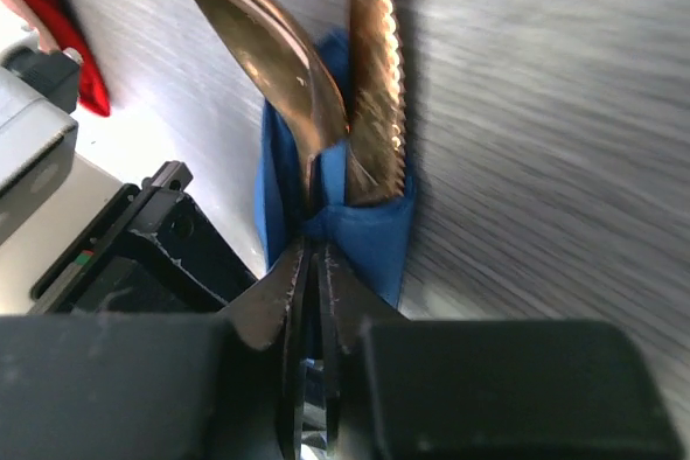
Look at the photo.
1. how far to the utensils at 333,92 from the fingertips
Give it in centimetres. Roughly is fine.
7 cm.
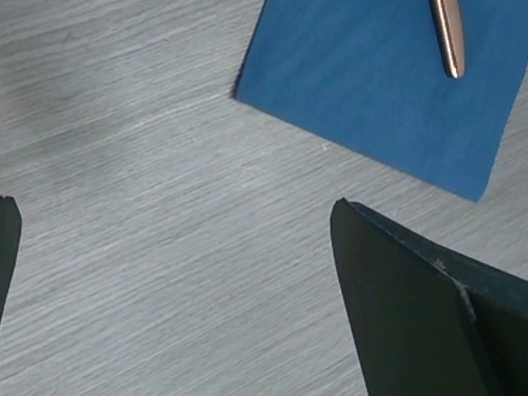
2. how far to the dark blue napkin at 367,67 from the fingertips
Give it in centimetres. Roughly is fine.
21 cm.
